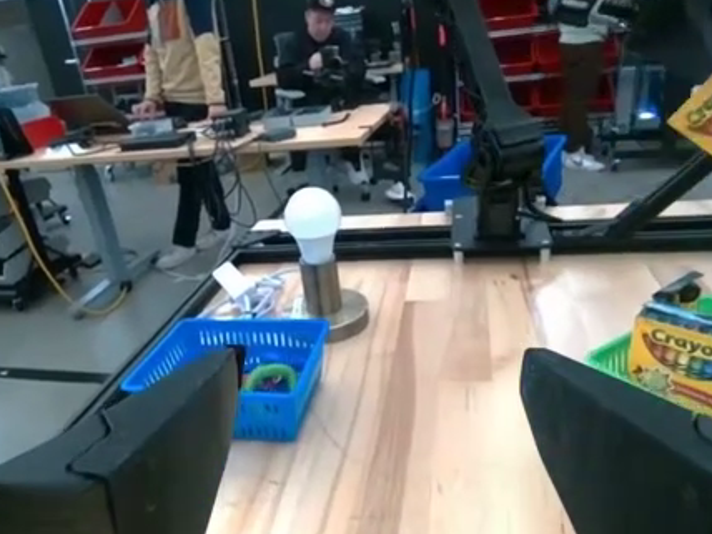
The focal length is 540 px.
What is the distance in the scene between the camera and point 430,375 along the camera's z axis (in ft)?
1.62

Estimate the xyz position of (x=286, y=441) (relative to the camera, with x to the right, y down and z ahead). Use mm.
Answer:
(-56, 142, 431)

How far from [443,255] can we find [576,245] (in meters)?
0.17

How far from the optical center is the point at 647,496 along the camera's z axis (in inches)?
2.81

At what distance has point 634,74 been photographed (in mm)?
3667

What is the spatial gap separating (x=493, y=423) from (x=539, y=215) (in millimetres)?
390

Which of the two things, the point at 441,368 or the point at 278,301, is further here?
the point at 278,301

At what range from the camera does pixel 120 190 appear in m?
4.50

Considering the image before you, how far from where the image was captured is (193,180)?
10.031 feet

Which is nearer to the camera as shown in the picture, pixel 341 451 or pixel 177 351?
pixel 341 451

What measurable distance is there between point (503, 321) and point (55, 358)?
2189 millimetres

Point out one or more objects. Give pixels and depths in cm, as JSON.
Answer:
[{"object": "person", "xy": [318, 45], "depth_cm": 232.0}, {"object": "yellow crayon box", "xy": [701, 361], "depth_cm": 34.4}]

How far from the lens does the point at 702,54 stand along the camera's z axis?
1.154ft

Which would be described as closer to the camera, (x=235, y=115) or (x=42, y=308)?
(x=235, y=115)

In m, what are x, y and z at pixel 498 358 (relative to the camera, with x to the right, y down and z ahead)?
(0.132, 0.086, 0.505)

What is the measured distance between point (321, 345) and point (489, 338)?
0.18 m

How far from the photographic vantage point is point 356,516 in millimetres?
358

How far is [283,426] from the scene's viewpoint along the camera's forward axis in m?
0.42
